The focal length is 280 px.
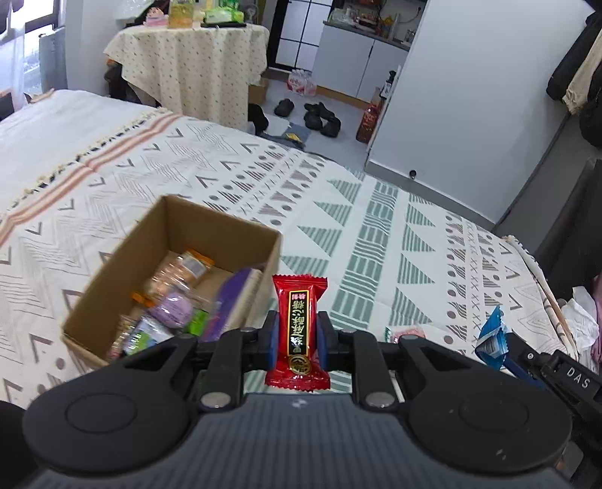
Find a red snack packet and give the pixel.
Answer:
(299, 331)

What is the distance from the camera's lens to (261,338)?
0.10m

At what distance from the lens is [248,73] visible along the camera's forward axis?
80.4 cm

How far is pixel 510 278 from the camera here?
0.46 metres

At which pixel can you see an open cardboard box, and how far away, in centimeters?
[113,267], 23.1 centimeters

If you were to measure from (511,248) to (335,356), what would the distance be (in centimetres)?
67.8

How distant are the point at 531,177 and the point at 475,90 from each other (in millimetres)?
585

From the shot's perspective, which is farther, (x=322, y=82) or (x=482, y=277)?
(x=322, y=82)

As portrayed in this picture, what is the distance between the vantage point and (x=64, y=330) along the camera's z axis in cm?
16.5

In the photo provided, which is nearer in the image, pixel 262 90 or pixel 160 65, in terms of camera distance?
pixel 160 65

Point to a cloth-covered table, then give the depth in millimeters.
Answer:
(188, 60), 650 millimeters

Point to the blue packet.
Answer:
[493, 335]

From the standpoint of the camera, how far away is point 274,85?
2272 millimetres

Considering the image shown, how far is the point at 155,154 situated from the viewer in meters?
0.53

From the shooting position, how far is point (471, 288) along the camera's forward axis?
1.429 ft

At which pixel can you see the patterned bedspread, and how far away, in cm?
[339,196], 54.1 cm

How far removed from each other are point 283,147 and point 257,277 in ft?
1.40

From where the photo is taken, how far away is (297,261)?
15.75 inches

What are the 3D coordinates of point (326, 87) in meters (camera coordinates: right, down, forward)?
(0.268, -1.549, 2.335)

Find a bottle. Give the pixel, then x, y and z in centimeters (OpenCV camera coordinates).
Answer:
(369, 120), at (46.7, -85.0, 166.1)

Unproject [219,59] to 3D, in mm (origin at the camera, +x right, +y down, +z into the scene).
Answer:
(-236, -573, 675)

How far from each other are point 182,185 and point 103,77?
137.7 centimetres

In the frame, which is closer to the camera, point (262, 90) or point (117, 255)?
point (117, 255)
